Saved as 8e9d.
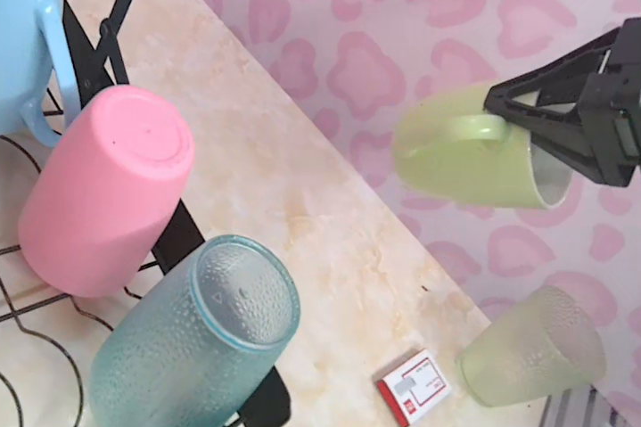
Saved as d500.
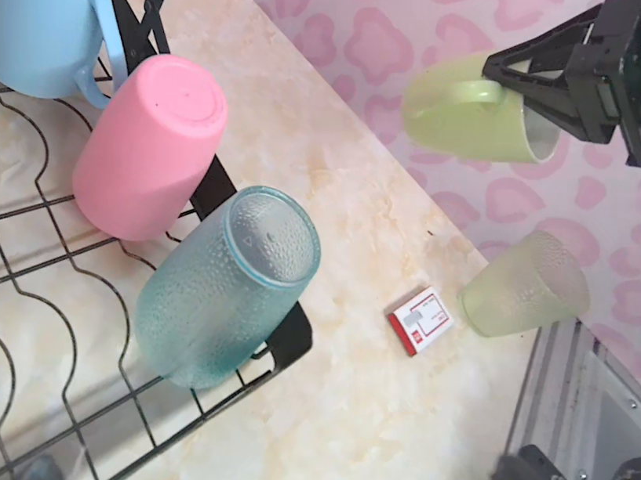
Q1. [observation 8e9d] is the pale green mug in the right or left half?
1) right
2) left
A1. 1)

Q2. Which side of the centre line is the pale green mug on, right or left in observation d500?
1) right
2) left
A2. 1)

